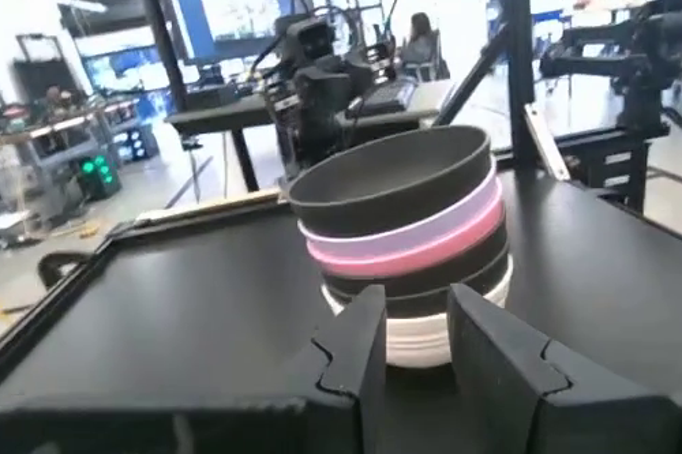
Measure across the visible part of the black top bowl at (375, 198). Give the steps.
Physical size ≈ 13.1 cm
Edge pixels: (296, 214), (489, 150)
Apparent size = sqrt((489 - 296)^2 + (214 - 150)^2) = 203 px
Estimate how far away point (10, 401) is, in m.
0.41
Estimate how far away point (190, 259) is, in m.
0.64
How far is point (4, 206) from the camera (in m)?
3.70
